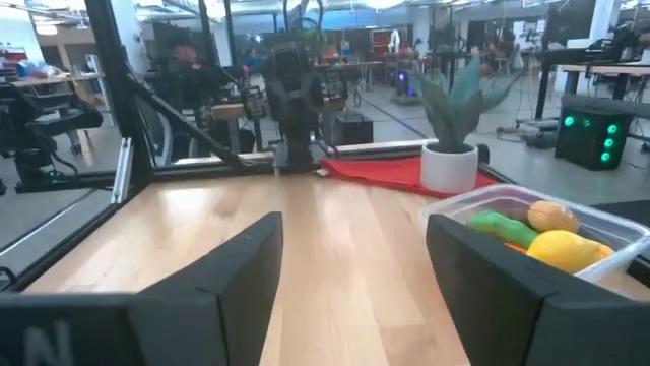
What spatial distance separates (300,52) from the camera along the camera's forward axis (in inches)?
23.20

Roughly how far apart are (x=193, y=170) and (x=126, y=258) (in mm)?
338

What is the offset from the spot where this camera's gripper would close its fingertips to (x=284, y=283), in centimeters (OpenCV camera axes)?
(-5.7, 10.4, 28.3)

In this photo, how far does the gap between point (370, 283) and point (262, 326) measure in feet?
1.036

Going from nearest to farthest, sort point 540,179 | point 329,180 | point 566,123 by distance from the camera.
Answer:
point 329,180, point 540,179, point 566,123

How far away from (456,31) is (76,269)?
4.368 meters

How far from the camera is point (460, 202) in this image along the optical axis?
436 millimetres

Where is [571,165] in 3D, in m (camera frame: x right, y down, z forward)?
(2.261, -0.137, 2.991)

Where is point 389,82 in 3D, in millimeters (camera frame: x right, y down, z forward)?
(843, -1257, 4257)

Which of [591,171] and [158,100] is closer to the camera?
[158,100]

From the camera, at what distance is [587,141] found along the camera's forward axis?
2.888 m

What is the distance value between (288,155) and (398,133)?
3.119m

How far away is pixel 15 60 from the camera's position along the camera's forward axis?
3.538 meters

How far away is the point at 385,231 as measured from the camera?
489 mm

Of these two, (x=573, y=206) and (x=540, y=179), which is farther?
(x=540, y=179)

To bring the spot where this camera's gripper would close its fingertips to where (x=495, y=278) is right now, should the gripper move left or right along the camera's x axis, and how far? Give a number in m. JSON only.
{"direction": "right", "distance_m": 0.026}

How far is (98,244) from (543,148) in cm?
405.4

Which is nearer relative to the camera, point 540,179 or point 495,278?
point 495,278

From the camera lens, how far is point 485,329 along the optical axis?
0.075 metres

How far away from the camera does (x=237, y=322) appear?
6.7 cm

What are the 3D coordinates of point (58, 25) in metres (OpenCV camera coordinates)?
(-3.144, -1.822, 3.867)

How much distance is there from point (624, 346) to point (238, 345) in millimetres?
64

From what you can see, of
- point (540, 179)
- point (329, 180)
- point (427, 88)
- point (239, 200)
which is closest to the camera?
point (427, 88)

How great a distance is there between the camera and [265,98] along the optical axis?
1.912ft

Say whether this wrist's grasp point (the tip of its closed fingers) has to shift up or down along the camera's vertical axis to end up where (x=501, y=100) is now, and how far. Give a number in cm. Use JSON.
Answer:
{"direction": "up", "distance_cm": 15.2}

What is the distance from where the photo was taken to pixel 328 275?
40.2cm

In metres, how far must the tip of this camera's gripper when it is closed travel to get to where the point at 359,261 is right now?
0.326
